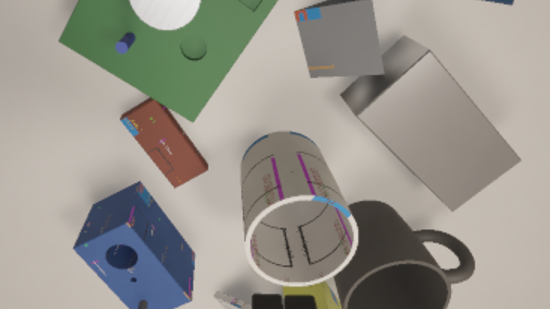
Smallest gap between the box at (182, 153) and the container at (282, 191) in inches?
0.9
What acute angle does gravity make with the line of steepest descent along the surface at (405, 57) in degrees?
0
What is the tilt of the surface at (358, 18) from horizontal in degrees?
40
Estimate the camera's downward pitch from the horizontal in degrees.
62
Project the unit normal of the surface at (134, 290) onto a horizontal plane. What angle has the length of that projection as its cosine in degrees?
90
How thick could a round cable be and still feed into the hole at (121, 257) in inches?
0.8
